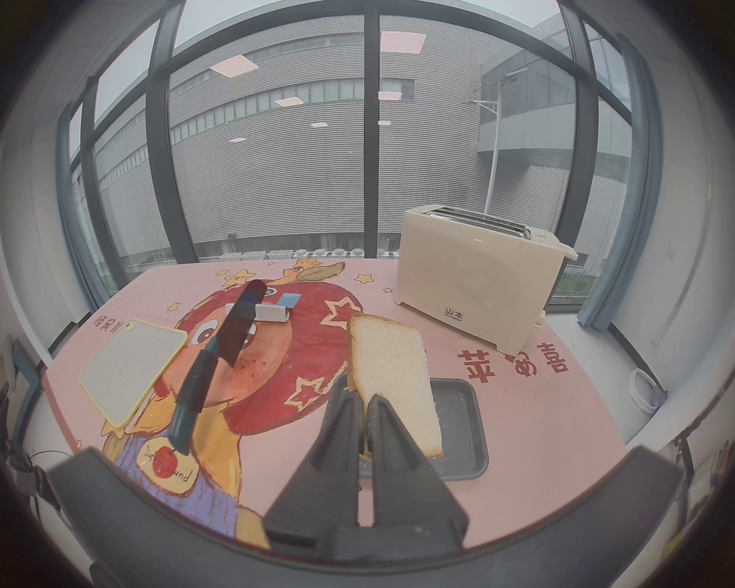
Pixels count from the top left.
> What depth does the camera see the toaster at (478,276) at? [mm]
Its depth is about 238 millimeters.
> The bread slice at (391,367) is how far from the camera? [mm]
Approximately 103 millimeters.
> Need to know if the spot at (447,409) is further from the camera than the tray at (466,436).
Yes.
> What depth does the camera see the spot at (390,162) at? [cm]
The spot at (390,162) sits about 95.3 centimeters away.
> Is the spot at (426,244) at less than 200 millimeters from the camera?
No.
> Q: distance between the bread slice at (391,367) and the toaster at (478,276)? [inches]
My estimate is 7.8 inches.
